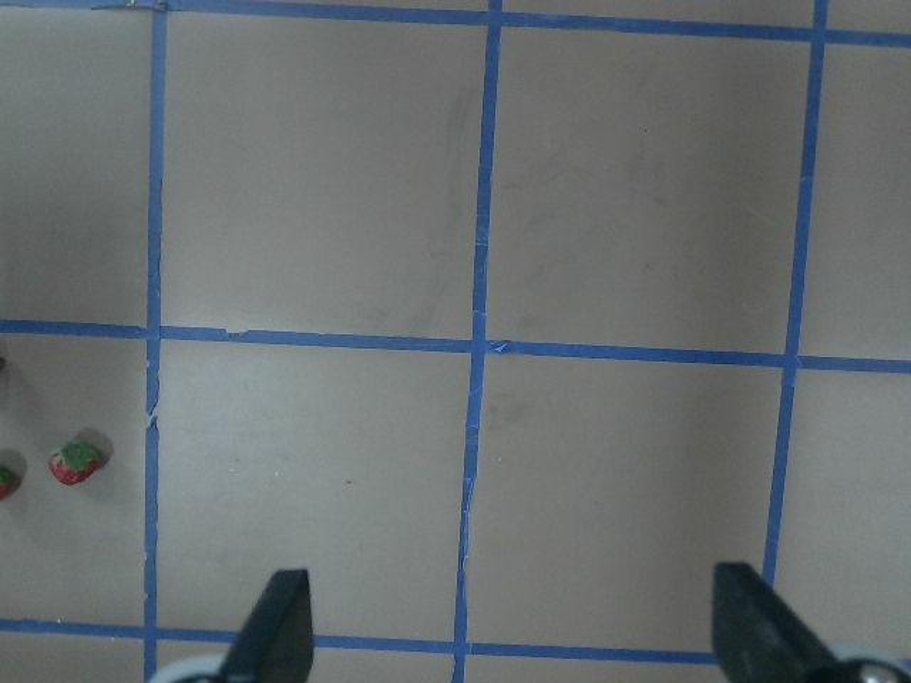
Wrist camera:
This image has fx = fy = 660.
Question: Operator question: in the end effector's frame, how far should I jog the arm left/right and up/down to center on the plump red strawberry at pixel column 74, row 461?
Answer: Left by 29.4 centimeters / down by 6.1 centimeters.

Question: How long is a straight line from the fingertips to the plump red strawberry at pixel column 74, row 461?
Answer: 43.2 centimeters.

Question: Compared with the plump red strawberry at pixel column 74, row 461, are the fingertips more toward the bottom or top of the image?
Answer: Bottom.

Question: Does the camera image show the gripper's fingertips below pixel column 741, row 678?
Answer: No.

